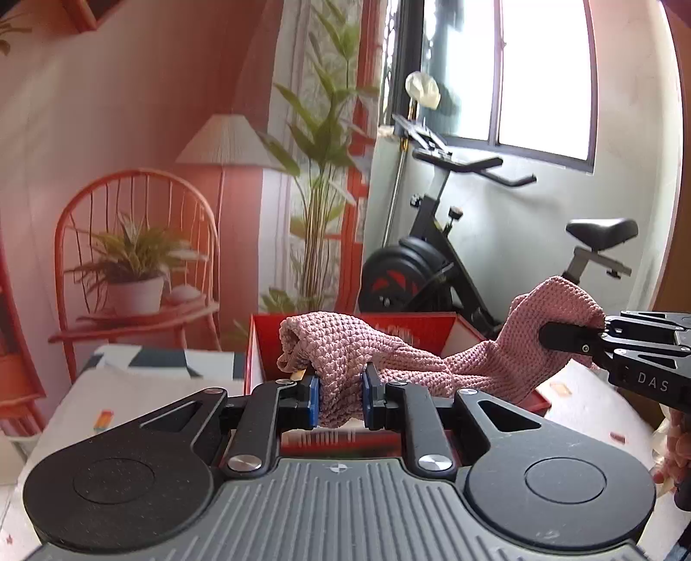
Question: Which is nearer in depth, the black exercise bike near [454, 259] or the point at [217, 332]?
Answer: the point at [217, 332]

Question: Would you say the potted plant near [130, 268] is behind the tall leafy plant near [320, 181], depth-wise, from the camera's view?
Answer: no

Question: how far away is the lamp near [229, 140] from the tall leafy plant near [320, 181]
Give it in centimetres. Roughly is fine. Write numbers in words.
Answer: thirty centimetres

Question: Would the point at [601, 293] be more than 60 centimetres from the camera in this shot?
Answer: yes

